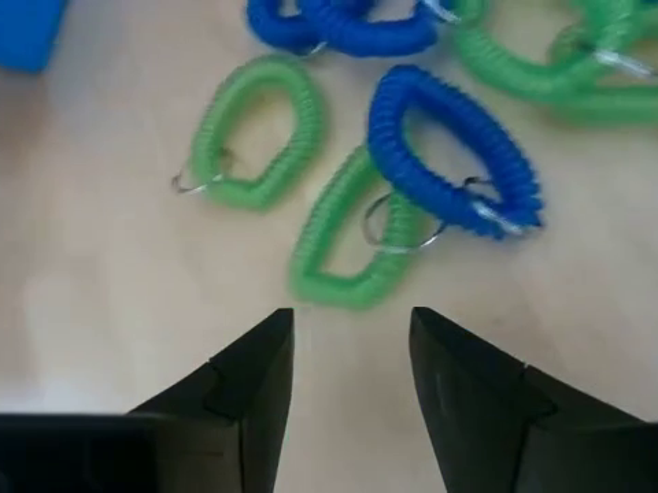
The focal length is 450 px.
In the camera image, the blue coil at x=407, y=88 is present on which side of the green coil at x=270, y=73: right or left?
Answer:
Right
Which way do you tap the green coil at x=270, y=73, right or left in this view, to open the gap between it and the blue coil at x=407, y=88?
Answer:
Left
